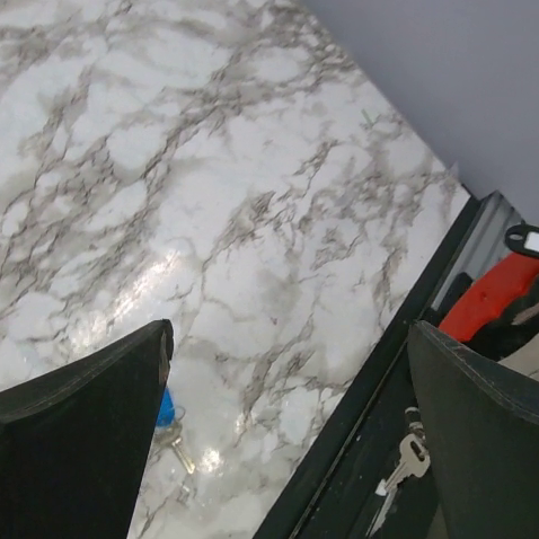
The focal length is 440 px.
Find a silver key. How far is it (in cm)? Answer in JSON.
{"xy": [170, 436], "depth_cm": 36.8}
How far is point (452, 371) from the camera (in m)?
0.106
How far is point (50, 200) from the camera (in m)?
0.384
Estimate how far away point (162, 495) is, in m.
0.350
